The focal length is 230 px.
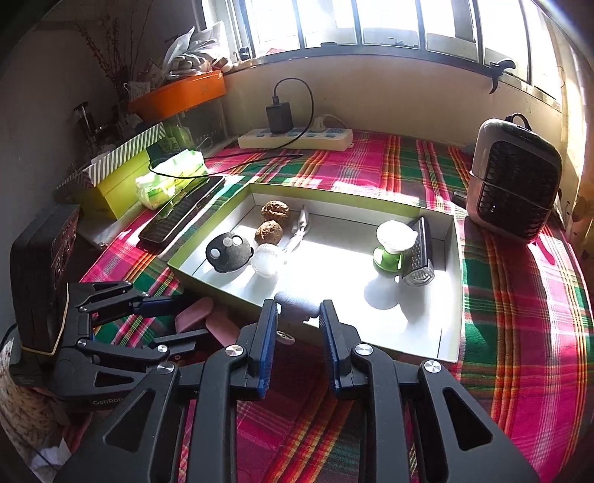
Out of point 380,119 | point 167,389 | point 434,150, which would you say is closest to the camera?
point 167,389

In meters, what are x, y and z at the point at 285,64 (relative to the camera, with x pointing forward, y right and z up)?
(0.424, -0.025, 0.453)

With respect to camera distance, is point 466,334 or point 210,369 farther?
point 466,334

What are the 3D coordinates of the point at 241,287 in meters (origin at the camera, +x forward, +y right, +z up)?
(0.203, -0.049, -0.035)

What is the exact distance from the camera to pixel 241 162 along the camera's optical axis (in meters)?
0.426

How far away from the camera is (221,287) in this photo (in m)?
0.207

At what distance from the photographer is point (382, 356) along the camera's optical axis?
0.074 metres

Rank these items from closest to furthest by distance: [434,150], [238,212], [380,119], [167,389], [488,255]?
[167,389] → [488,255] → [238,212] → [434,150] → [380,119]

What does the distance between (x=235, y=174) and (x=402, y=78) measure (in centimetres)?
41.0

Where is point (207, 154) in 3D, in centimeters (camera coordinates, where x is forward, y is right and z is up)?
(51.2, -22.1, 24.0)

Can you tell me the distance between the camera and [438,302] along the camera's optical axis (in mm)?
159

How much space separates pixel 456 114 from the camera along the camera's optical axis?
0.337 meters

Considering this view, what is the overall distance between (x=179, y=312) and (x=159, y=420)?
0.155m

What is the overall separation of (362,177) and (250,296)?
232mm

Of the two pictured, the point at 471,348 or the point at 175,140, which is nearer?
the point at 471,348

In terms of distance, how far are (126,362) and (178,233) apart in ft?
0.699

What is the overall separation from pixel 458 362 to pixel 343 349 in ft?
0.399

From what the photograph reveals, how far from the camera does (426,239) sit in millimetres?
175

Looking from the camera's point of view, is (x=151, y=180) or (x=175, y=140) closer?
(x=151, y=180)

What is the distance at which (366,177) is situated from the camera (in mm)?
311

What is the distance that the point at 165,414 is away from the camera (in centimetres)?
4.6

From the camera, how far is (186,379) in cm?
6.6

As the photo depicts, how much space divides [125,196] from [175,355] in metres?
0.410
